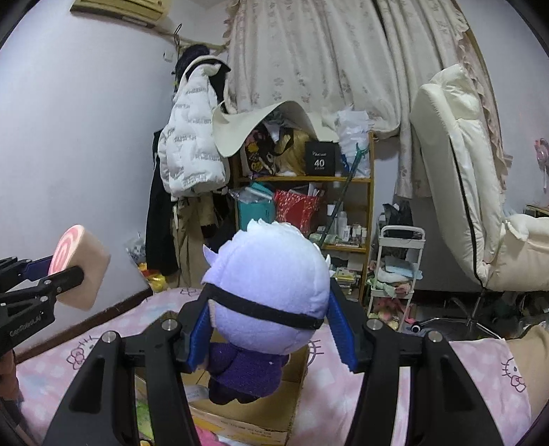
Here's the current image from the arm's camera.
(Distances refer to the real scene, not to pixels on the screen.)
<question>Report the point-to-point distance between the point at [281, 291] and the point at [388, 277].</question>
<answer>89.8 cm</answer>
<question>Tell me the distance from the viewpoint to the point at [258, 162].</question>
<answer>108.3 cm</answer>
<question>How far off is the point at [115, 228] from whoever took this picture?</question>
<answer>102.5 cm</answer>
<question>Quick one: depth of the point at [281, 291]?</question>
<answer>8.9 cm</answer>
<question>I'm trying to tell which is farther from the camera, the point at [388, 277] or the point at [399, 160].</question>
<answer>The point at [399, 160]</answer>
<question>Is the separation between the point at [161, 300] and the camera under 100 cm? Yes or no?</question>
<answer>Yes</answer>
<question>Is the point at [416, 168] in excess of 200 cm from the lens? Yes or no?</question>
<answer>No</answer>
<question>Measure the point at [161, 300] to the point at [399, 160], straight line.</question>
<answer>129.2 cm</answer>
